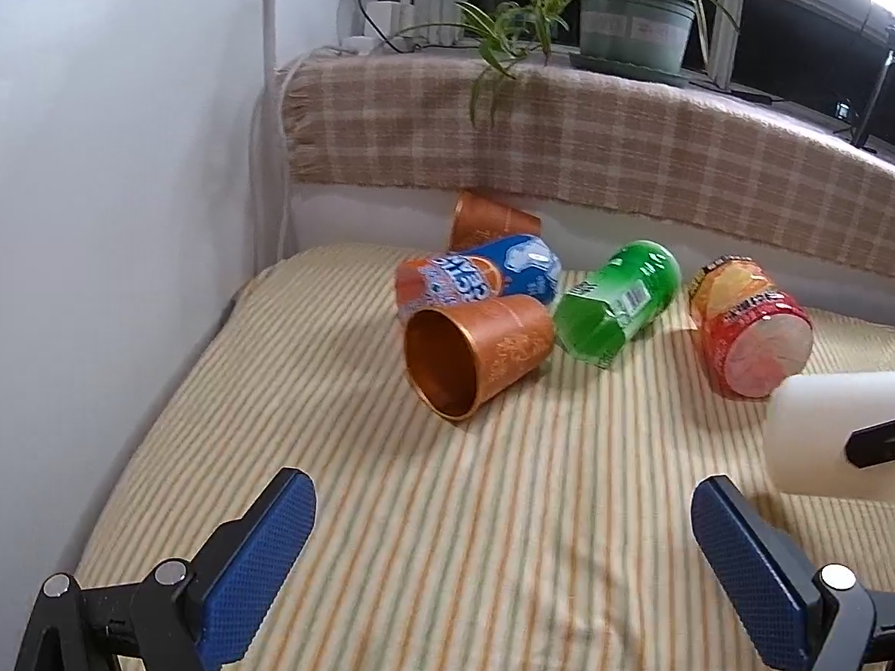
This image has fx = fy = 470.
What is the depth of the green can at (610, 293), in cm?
34.9
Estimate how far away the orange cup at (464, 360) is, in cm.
31.8
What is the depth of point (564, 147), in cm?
41.6
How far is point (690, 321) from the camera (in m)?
0.411
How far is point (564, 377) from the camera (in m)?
0.336
